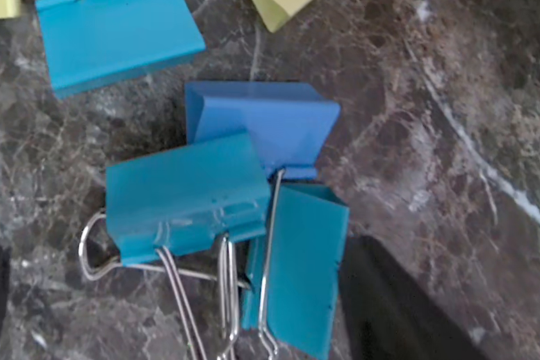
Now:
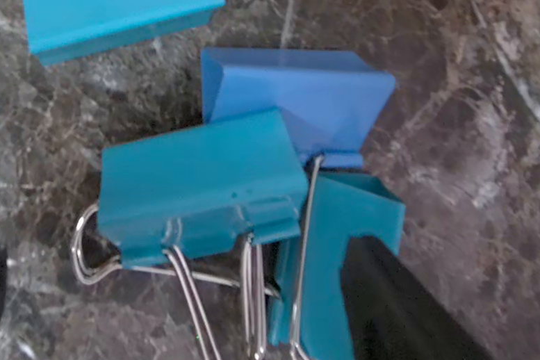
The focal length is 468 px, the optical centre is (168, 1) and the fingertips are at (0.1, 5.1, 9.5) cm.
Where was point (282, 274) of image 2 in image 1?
[252, 269]
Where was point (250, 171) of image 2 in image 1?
[225, 183]
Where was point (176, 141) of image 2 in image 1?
[165, 159]
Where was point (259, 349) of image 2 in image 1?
[233, 333]
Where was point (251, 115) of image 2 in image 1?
[225, 136]
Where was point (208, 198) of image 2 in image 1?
[191, 205]
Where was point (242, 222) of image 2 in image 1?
[219, 224]
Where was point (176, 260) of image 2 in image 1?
[165, 258]
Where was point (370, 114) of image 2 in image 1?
[322, 134]
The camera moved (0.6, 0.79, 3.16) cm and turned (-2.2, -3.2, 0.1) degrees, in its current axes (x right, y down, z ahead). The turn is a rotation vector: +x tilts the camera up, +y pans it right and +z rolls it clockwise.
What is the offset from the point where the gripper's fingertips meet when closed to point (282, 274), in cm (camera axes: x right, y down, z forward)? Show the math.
In image 1: (252, 269)
Lens distortion: small, but non-square pixels can throw off triangulation
Depth by eye ≈ 14.5 cm
Right of the camera ≈ 3.5 cm
Down from the camera ≈ 7.9 cm
Offset = (right, down, depth) - fingertips = (3.5, 7.9, 14.5) - (0.1, 5.1, 9.5) = (3.4, 2.8, 5.0) cm
Is that point where the fingertips would close? no
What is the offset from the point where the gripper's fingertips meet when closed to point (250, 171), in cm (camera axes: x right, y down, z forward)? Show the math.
In image 1: (225, 183)
Lens distortion: small
With the camera's turn undone = (225, 183) rotated by (2.2, 3.2, -0.1) degrees = (251, 164)
Disparity in y = 164 - 171 = -7 px, too small to triangulate
Depth by eye ≈ 11.5 cm
Right of the camera ≈ 2.0 cm
Down from the camera ≈ 3.9 cm
Offset = (right, down, depth) - fingertips = (2.0, 3.9, 11.5) - (0.1, 5.1, 9.5) = (1.9, -1.2, 2.0) cm
Is that point where the fingertips would close? no
